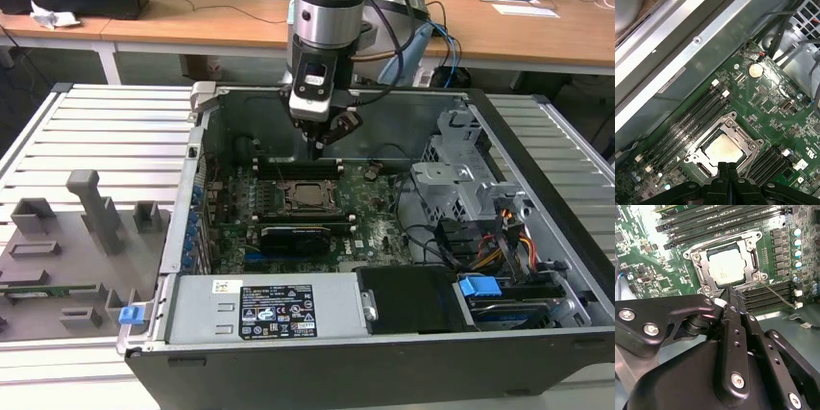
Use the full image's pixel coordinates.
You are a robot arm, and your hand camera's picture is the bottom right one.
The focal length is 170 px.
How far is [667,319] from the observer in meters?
0.081

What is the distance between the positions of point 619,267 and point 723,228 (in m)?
0.139

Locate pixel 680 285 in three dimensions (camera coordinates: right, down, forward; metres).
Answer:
(-0.054, -0.032, 0.244)

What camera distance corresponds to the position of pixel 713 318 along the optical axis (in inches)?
4.44

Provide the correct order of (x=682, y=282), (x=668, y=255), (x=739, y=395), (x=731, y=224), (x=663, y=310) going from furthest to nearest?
(x=682, y=282) → (x=668, y=255) → (x=731, y=224) → (x=663, y=310) → (x=739, y=395)

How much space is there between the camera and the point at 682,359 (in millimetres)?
68

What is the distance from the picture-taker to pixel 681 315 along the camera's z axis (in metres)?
0.092

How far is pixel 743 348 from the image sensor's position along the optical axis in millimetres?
81

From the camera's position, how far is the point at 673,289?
248mm

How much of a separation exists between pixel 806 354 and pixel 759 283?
0.109 metres

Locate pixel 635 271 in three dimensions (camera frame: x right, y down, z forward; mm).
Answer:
(-113, -49, 235)

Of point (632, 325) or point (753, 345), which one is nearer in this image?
point (632, 325)

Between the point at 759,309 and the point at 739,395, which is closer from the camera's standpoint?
the point at 739,395

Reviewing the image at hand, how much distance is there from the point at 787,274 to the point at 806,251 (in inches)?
1.43

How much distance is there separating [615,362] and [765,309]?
8.92 inches

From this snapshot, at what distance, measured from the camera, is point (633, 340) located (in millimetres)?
65

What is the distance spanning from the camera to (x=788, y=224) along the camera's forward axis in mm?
200
